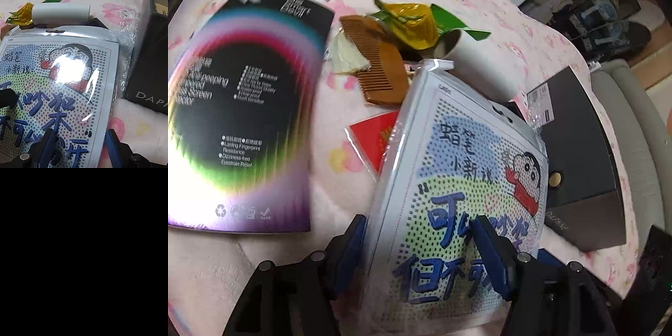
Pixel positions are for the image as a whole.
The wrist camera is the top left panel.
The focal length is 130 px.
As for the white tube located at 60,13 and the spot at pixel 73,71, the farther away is the white tube located at 60,13.
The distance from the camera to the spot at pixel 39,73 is 14.3 centimeters.
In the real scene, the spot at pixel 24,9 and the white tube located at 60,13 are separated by 9.6 centimeters, point to point.
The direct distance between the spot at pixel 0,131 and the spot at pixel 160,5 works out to 35.7 centimeters.
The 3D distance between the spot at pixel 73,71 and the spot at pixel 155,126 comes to 10.9 centimeters.
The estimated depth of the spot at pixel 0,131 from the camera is 12.4 centimeters.
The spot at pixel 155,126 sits 12.6 centimeters from the camera.
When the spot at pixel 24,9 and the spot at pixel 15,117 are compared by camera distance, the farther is the spot at pixel 24,9.
